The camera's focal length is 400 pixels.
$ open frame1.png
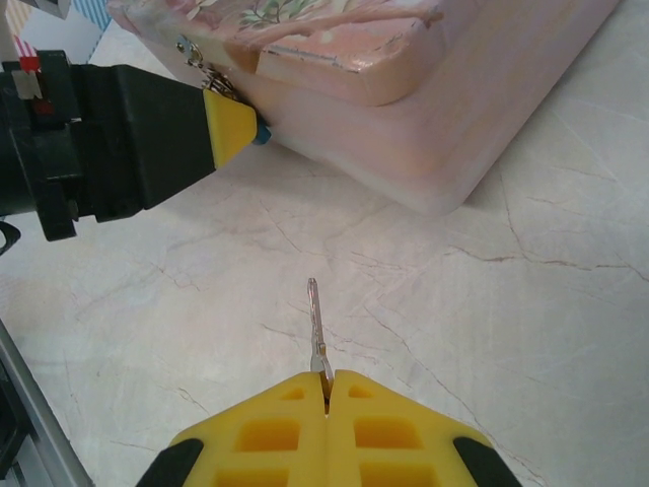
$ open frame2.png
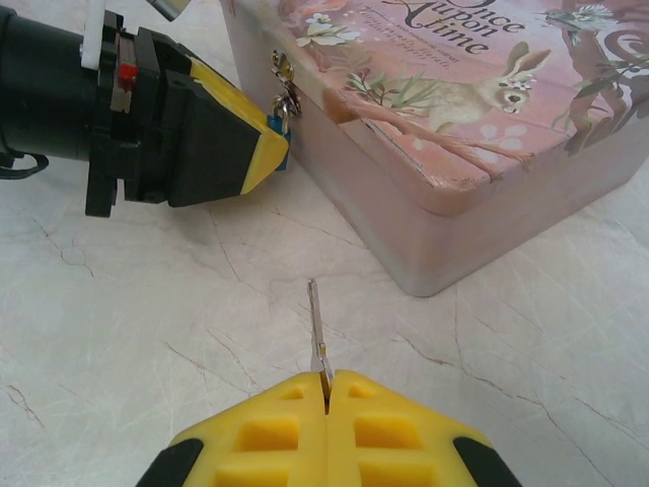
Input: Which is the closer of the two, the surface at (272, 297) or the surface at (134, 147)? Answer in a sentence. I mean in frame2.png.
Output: The surface at (272, 297) and the surface at (134, 147) differ in depth, and the closer of them is the surface at (134, 147).
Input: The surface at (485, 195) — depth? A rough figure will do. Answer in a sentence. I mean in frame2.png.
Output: Seen from the camera, the surface at (485, 195) lies at a depth of 0.15 meters.
